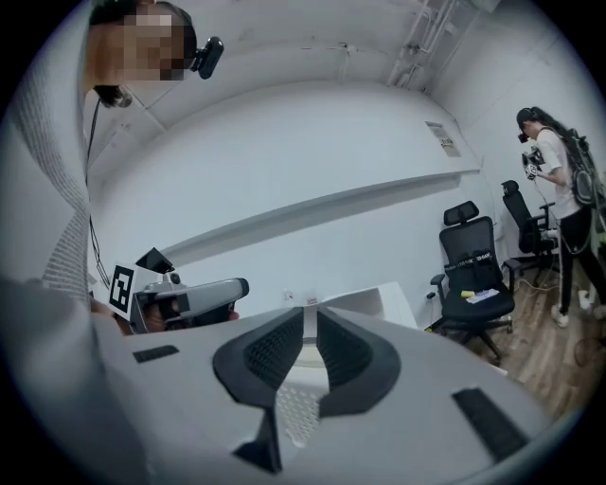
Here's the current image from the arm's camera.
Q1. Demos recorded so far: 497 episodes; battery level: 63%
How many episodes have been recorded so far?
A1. So far, 497 episodes have been recorded.

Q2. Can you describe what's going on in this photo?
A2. A fisheye view past a gripper with dark jaws shows a white-walled room where one person is close by at the left with a handheld device, while another wearing a backpack stands near black office chairs at the right.

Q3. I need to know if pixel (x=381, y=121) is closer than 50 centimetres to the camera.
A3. no

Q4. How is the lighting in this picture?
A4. Bright and even, with dark corners

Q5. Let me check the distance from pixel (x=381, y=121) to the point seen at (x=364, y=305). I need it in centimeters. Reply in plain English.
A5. The estimated distance from the point seen at (x=364, y=305) to pixel (x=381, y=121) is 184.4 centimetres.

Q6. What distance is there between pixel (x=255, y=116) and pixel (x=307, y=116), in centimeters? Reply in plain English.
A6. The segment joining pixel (x=255, y=116) and pixel (x=307, y=116) has a length of 53.6 centimetres.

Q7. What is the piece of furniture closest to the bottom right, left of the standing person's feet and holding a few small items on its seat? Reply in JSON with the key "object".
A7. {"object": "black office chair"}

